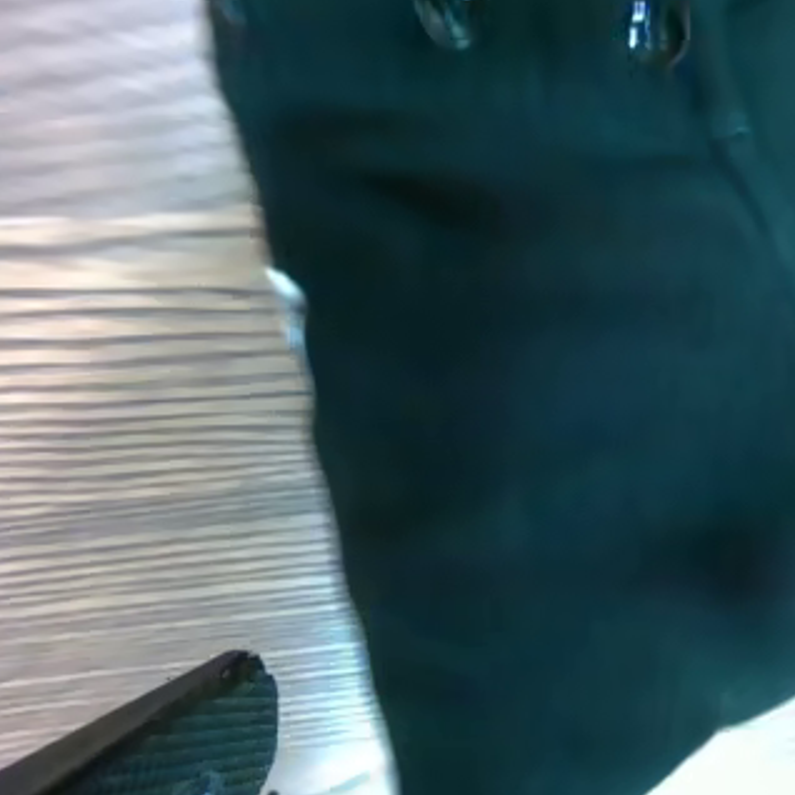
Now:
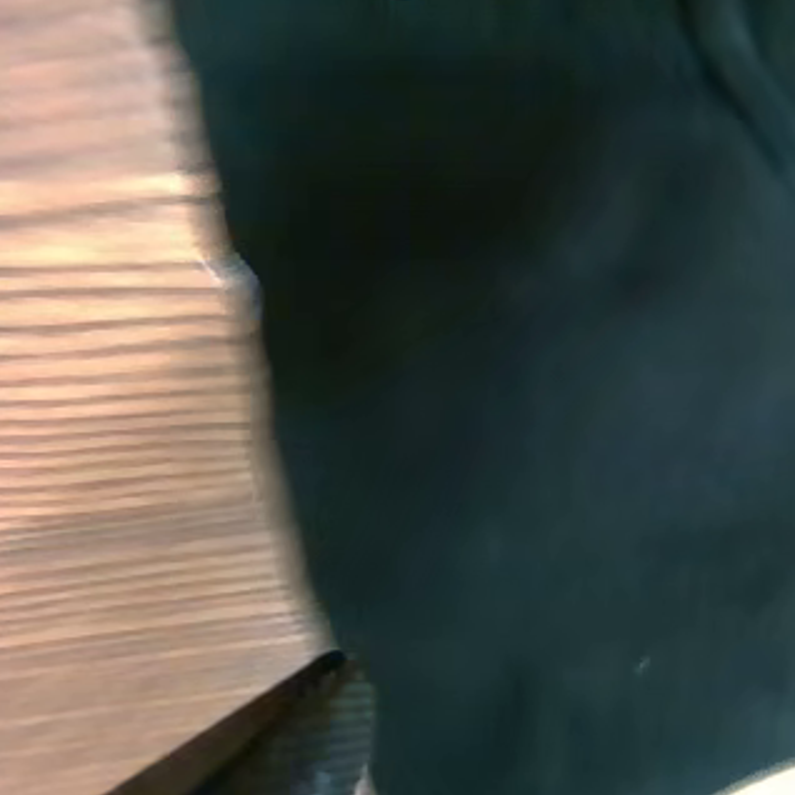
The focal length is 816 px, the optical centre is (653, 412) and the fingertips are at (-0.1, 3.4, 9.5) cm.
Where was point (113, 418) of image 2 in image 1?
[136, 420]
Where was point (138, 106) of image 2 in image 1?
[165, 152]
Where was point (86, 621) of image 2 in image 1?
[112, 593]
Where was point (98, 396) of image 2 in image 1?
[125, 400]
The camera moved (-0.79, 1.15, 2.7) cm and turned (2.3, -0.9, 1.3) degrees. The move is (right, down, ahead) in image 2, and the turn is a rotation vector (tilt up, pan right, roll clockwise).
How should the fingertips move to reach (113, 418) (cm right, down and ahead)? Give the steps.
In image 1: (136, 420)
Lens distortion: small
With the camera's turn undone = (136, 420) rotated by (-2.3, 0.9, -1.3) degrees = (154, 464)
Shift in y = 464 − 418 = 46 px
Pixels from centre = 464 − 412 = 52 px
Depth = (focal length × move down − pixels from centre × move ahead) / shift = (816 × 1.15 − 52 × 2.7) / 46 = (938.4 − 140.4) / 46 = 798 / 46 = 17.3 cm
Right of the camera ≈ -11.6 cm
Down from the camera ≈ 0.1 cm
From the fingertips = (right, down, depth) − fingertips = (-11.6, 0.1, 17.3) − (-0.1, 3.4, 9.5) = (-11.5, -3.3, 7.8) cm
If I closed now, would that point be between the fingertips? no
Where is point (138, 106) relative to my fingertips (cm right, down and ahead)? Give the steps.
In image 1: (165, 152)
Lens distortion: small
With the camera's turn undone = (165, 152) rotated by (-2.3, 0.9, -1.3) degrees = (182, 201)
Shift in y = 201 − 106 = 95 px
Pixels from centre = 201 − 412 = -211 px
Depth = (focal length × move down − pixels from centre × move ahead) / shift = (816 × 1.15 − (-211) × 2.7) / 95 = (938.4 − (-569.7)) / 95 = 1508.1 / 95 = 15.9 cm
Right of the camera ≈ -10.2 cm
Down from the camera ≈ -6.1 cm
From the fingertips = (right, down, depth) − fingertips = (-10.2, -6.1, 15.9) − (-0.1, 3.4, 9.5) = (-10.1, -9.5, 6.4) cm
If I closed now, would that point be between the fingertips? no
